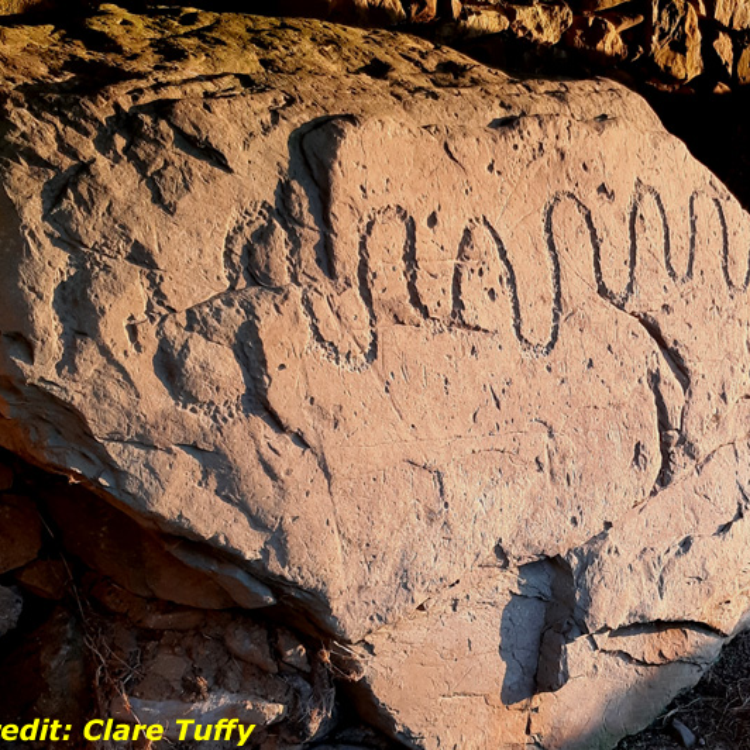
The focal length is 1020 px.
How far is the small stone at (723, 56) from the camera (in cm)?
298.4
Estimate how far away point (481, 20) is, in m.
2.496
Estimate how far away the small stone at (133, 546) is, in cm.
188.0
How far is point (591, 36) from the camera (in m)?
2.713
